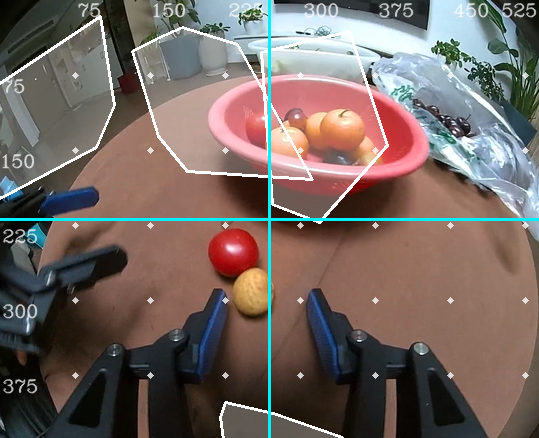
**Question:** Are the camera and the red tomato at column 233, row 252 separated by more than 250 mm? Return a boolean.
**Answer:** False

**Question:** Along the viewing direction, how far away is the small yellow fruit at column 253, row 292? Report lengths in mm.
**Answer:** Estimated at 110 mm.

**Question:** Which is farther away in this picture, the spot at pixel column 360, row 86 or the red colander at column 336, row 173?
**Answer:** Looks like the spot at pixel column 360, row 86.

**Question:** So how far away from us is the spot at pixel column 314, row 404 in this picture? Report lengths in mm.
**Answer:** Depth: 89 mm.

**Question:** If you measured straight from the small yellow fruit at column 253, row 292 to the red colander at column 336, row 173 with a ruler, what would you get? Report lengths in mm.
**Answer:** roughly 78 mm

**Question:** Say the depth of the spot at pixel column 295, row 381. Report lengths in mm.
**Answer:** It's about 98 mm away.

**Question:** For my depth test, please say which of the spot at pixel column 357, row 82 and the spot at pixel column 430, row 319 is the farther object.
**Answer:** I think the spot at pixel column 357, row 82.

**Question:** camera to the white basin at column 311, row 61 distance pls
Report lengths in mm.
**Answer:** Somewhere near 246 mm.

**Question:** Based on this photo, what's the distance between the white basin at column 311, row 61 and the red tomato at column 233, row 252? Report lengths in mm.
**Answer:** That's roughly 285 mm.

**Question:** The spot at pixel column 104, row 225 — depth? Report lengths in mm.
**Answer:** The spot at pixel column 104, row 225 sits about 176 mm away.

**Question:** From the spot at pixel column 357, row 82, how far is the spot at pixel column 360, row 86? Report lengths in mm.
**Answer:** Roughly 113 mm.

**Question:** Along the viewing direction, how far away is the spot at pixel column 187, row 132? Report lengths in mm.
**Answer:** About 263 mm from the camera.

